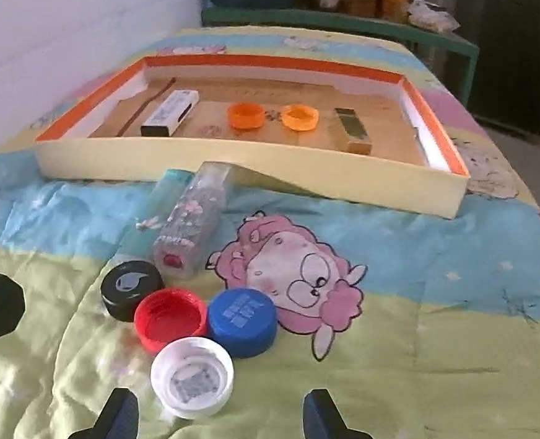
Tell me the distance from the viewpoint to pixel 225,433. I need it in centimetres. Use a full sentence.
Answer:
The camera sees pixel 225,433 at a depth of 12.2 cm.
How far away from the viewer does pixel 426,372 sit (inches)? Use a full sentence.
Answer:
The z-distance from the camera to pixel 426,372 is 5.8 in.
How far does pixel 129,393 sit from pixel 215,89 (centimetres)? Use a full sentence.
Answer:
The Euclidean distance from pixel 215,89 to pixel 129,393 measures 35.0 cm.
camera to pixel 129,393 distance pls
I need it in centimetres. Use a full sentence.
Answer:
In camera coordinates, pixel 129,393 has a depth of 10.1 cm.
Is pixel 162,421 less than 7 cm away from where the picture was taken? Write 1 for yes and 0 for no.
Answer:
0
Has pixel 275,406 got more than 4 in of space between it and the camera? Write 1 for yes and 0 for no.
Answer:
1
